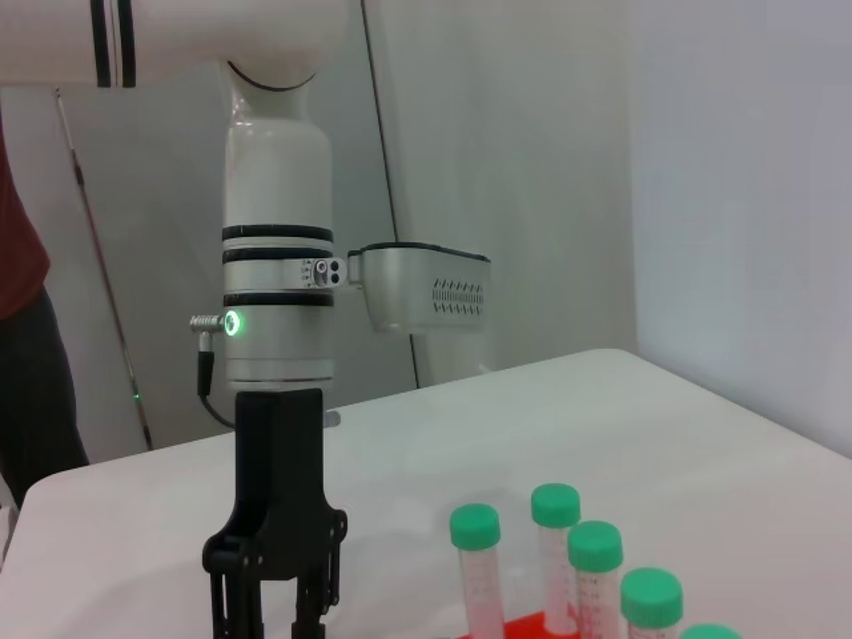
Looking at the picture, what's the actual width of the ribbed green cap near column 595, row 551?
The physical width of the ribbed green cap near column 595, row 551 comes out to 0.7 in.
Estimate the camera's range to the ribbed green cap near column 595, row 551.
The z-distance from the camera to the ribbed green cap near column 595, row 551 is 11.2 in.
